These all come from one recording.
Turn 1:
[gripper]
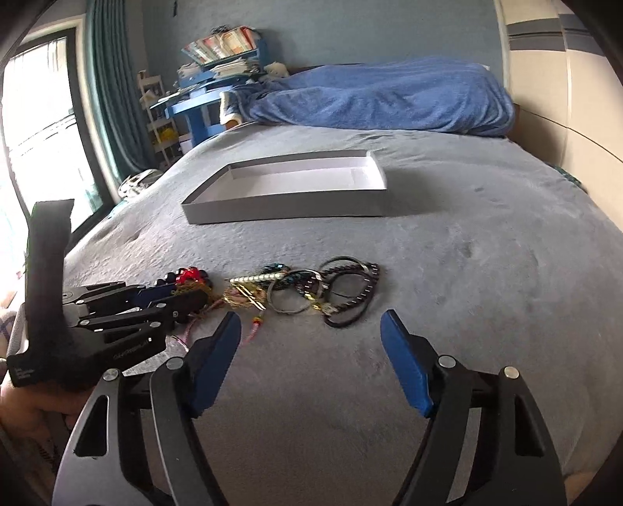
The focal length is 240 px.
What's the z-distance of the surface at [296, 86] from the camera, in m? I'd say 1.109 m.
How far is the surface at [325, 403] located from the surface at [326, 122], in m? ~1.050 m
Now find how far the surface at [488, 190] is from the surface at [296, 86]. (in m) 1.205 m or so.
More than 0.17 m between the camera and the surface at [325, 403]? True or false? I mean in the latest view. false
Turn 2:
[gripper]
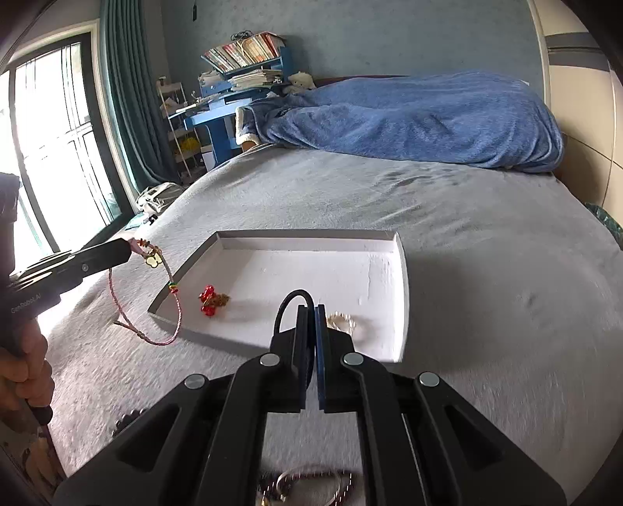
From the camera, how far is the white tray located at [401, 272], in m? Depth: 0.251 m.
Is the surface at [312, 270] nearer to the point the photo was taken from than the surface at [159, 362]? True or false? false
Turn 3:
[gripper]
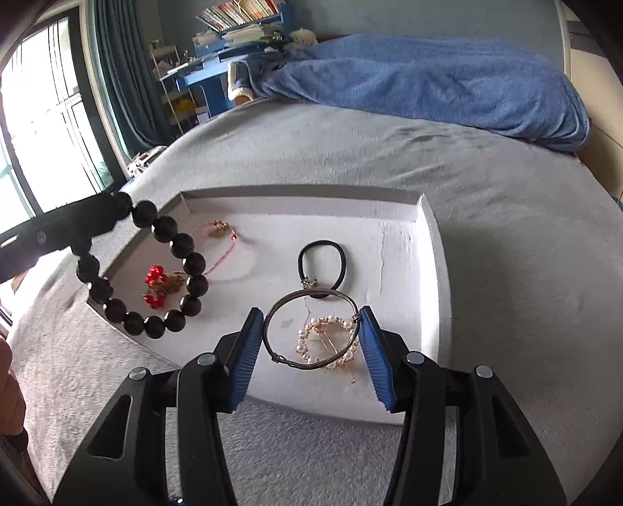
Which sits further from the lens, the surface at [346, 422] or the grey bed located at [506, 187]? The grey bed located at [506, 187] is further.
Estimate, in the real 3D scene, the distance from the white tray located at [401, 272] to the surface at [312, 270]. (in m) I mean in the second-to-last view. I'd say 0.121 m.
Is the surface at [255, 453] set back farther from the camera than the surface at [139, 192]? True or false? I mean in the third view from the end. false
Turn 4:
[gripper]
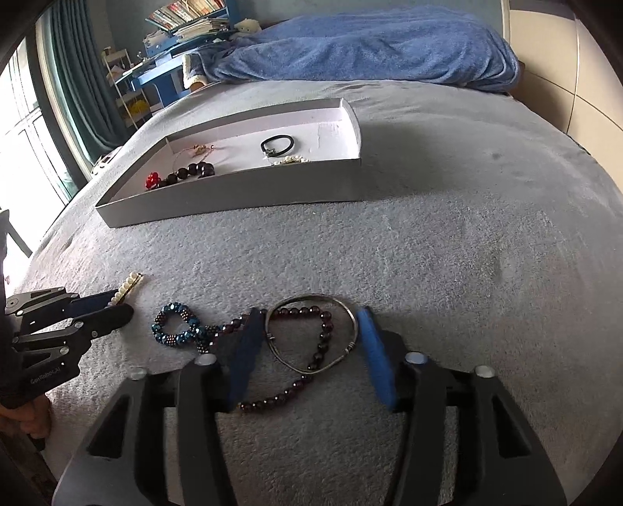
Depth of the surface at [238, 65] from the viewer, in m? The depth is 0.721 m.
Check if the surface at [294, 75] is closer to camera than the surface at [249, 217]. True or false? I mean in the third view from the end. false
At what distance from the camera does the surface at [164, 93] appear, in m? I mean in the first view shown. I'd estimate 1.575 m.
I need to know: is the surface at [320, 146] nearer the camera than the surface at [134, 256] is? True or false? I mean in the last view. false
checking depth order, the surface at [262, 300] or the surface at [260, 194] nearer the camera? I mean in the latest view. Going with the surface at [262, 300].
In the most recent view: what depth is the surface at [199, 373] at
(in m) 0.067 m, roughly.
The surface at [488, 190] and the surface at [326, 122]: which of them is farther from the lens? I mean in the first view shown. Probably the surface at [326, 122].
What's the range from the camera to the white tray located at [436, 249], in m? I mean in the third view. It's about 0.154 m away.
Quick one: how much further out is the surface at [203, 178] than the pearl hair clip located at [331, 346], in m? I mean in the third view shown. 0.237 m more distance.
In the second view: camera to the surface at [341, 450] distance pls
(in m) It's roughly 0.142 m from the lens.
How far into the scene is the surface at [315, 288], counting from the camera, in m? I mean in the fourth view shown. Maybe 0.135 m.
